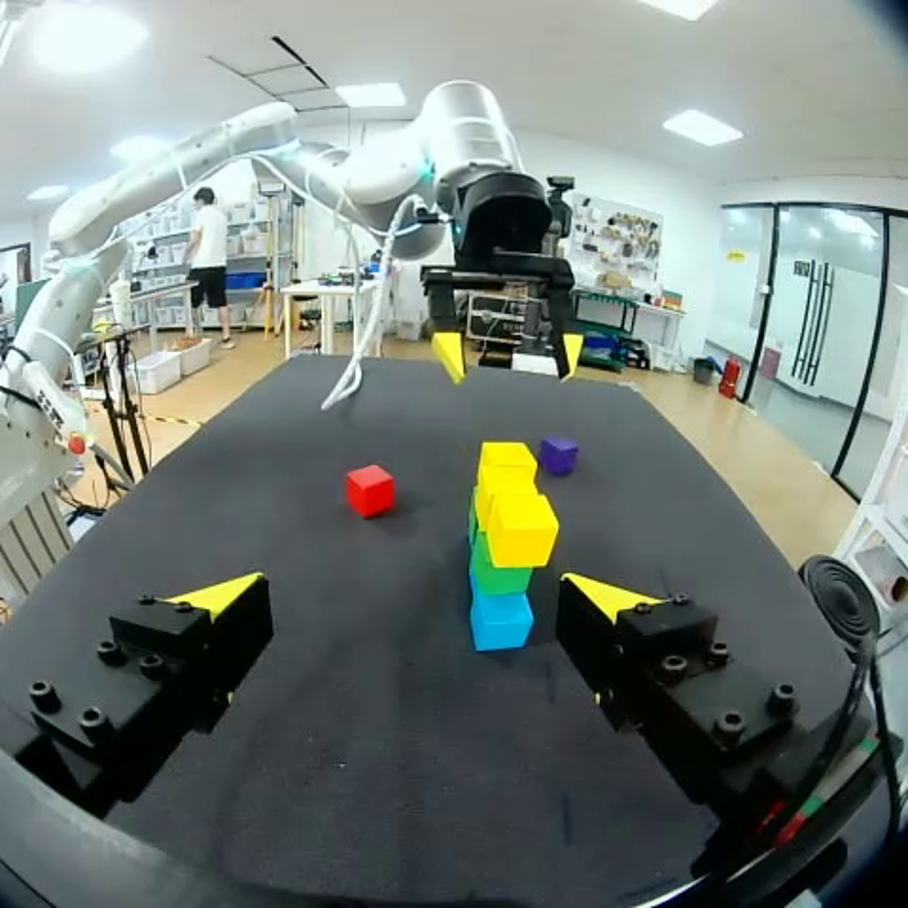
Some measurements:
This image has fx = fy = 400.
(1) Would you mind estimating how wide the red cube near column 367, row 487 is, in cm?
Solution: The red cube near column 367, row 487: about 3.8 cm.
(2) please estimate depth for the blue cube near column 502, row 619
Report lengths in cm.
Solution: Roughly 21.1 cm.
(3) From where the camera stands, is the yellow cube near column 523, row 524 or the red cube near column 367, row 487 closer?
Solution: The yellow cube is in front.
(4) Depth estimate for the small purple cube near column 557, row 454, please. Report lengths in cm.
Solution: About 40.6 cm.
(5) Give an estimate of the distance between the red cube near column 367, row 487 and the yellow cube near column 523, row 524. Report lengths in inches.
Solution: Around 6.2 in.
